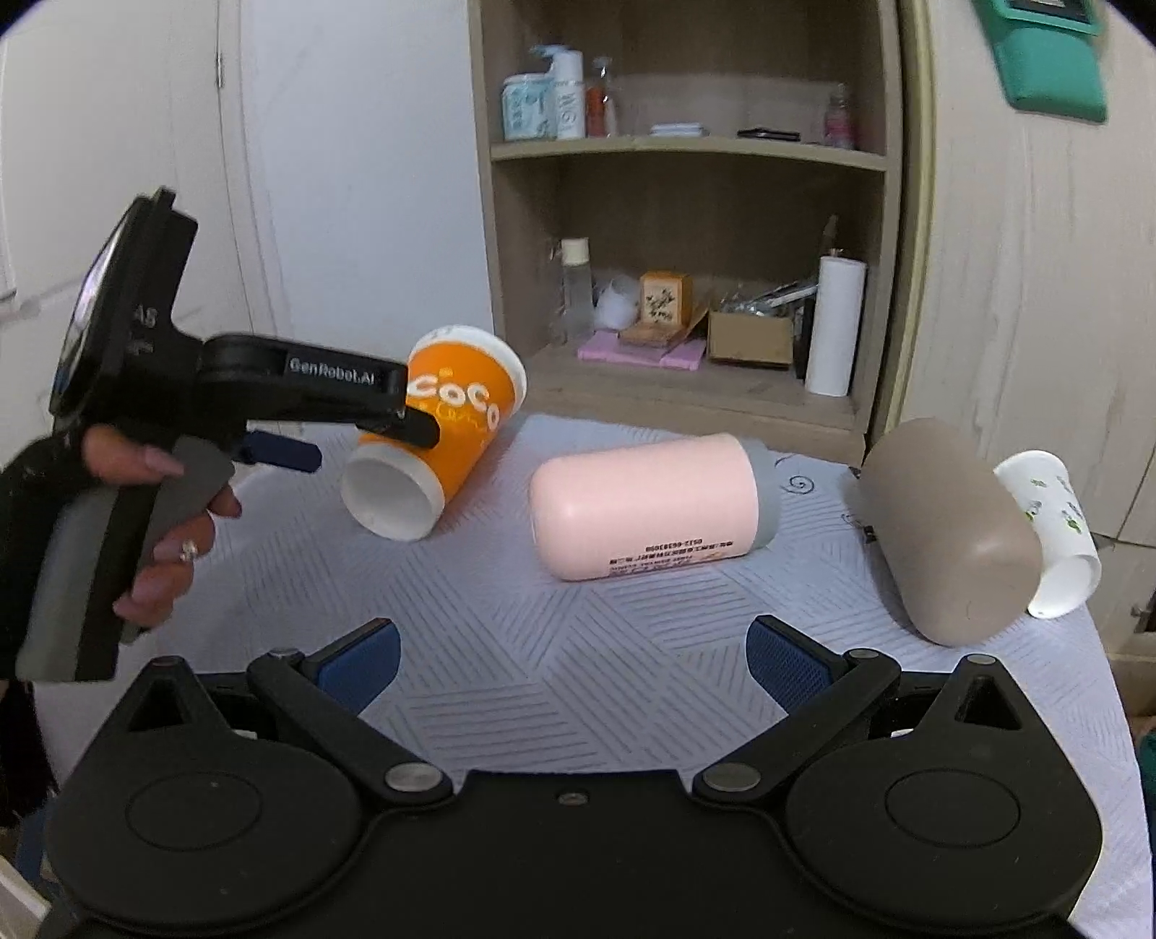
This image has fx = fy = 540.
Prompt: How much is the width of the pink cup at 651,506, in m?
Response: Looks like 0.060 meters.

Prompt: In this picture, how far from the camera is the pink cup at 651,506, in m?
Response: Looks like 0.242 meters.

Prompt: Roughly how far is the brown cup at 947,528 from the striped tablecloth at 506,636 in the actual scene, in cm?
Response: ~20.6 centimeters

